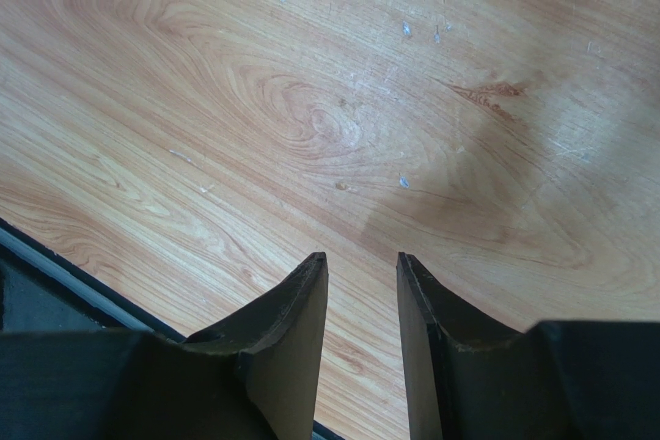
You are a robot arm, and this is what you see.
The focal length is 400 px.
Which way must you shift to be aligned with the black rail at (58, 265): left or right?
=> left
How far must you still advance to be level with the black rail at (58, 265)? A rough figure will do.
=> approx. 0.06 metres
